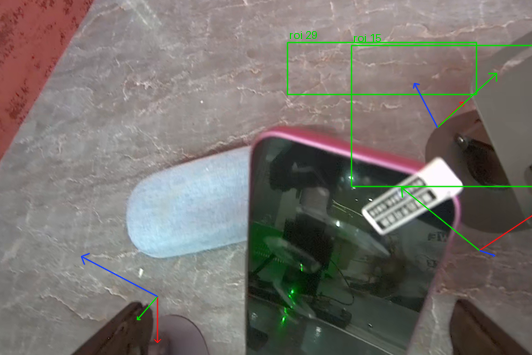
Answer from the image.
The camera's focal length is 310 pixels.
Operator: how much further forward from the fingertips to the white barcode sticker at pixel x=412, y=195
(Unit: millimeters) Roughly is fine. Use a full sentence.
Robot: The axial distance from the jaws to the white barcode sticker at pixel x=412, y=195 is 16 millimetres.
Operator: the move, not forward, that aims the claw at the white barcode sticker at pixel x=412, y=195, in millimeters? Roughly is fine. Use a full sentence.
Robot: For the TCP to aim directly at the white barcode sticker at pixel x=412, y=195, the required in-plane correction is 37 millimetres to the right and 31 millimetres up.
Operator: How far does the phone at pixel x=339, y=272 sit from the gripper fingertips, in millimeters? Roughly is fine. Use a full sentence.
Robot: Measured at the fingertips, my distance to the phone at pixel x=339, y=272 is 30 millimetres.
